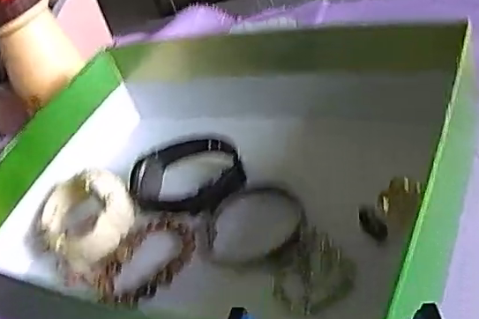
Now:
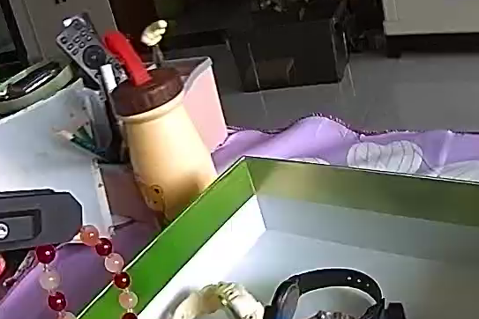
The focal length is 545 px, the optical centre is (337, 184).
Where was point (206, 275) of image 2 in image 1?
[74, 167]
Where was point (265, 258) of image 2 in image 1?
[138, 146]
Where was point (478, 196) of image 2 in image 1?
[331, 41]
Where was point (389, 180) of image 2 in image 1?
[245, 41]
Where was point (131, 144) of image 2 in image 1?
[5, 59]
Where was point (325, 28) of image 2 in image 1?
out of view
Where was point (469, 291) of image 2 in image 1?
[334, 142]
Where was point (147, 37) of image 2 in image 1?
out of view
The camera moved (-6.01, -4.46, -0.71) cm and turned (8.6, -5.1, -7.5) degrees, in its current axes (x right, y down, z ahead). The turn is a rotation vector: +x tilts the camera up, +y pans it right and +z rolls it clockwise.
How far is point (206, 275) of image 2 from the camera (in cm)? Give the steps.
Match in image 1: (74, 167)
Lens distortion: too large to triangulate
Estimated depth ≈ 39.1 cm
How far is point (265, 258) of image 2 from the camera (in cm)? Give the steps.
Match in image 1: (138, 146)
Lens distortion: too large to triangulate
Estimated depth ≈ 42.2 cm
